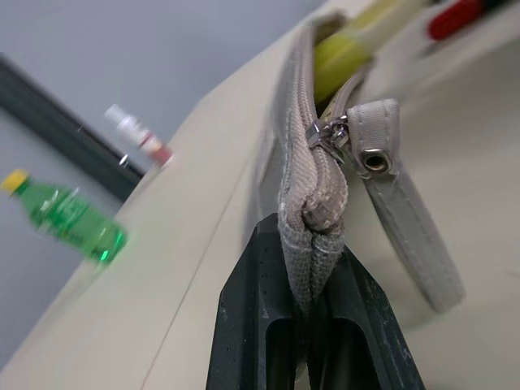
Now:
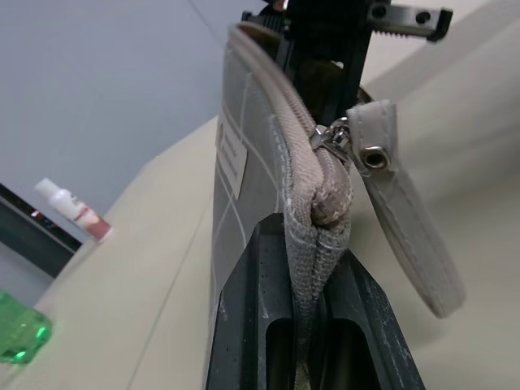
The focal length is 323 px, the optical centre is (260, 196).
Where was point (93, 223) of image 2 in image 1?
[155, 150]
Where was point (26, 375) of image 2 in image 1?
[110, 270]
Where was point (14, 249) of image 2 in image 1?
[90, 176]
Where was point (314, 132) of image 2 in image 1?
on the gripper
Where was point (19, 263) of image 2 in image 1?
[95, 188]
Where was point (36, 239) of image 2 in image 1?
[108, 167]
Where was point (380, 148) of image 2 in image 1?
on the gripper
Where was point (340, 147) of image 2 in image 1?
on the gripper
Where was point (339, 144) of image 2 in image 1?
on the gripper
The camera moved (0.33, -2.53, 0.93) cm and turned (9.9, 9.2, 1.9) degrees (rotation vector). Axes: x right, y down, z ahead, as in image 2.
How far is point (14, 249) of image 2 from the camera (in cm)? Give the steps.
Same point in image 1: (90, 176)
Lens distortion: small
With the camera's turn undone = (90, 176) rotated by (-9.9, -9.2, -1.9) degrees = (16, 240)
Shift in y = 240 − 249 = -9 px, too small to triangulate
Depth ≈ 81.2 cm
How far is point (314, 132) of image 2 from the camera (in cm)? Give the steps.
Same point in image 1: it moves with the camera, so can't triangulate
Depth ≈ 8.3 cm
